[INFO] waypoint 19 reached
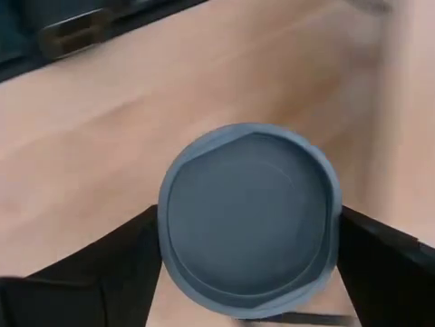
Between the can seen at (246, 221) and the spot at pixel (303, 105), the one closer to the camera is the can seen at (246, 221).
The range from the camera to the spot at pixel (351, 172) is 35.4 centimetres.
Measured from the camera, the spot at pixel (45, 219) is 23.8 centimetres away.
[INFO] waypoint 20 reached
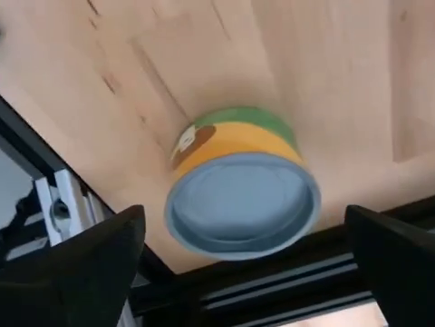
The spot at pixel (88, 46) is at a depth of 10.7 centimetres.
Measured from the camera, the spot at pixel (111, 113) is 12.4 centimetres away.
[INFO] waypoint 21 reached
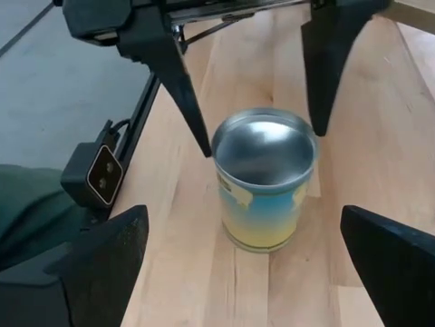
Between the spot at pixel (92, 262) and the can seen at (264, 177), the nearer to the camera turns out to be the spot at pixel (92, 262).
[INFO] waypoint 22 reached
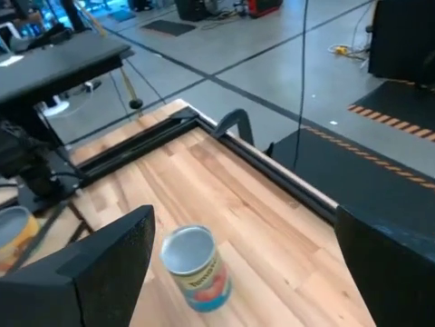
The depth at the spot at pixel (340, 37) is 311.2 centimetres.
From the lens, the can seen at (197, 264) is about 33.4 centimetres away.
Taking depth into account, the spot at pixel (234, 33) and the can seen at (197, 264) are 414.3 centimetres apart.
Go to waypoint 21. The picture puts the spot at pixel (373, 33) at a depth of 43.4 centimetres.
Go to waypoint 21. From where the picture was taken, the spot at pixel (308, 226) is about 25.4 centimetres away.
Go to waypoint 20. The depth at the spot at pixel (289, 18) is 10.5 centimetres.
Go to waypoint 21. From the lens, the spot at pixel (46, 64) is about 200.1 centimetres away.
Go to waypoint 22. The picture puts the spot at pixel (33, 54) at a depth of 112.4 centimetres.
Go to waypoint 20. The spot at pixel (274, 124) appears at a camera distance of 12.4 centimetres.
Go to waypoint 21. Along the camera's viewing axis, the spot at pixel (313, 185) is 27.9 centimetres out.
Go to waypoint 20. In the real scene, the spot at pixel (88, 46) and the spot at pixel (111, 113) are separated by 2.7 centimetres, point to point.
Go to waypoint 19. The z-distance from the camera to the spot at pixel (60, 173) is 24.5 centimetres.
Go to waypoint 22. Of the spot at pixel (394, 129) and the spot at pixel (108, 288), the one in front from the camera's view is the spot at pixel (108, 288).
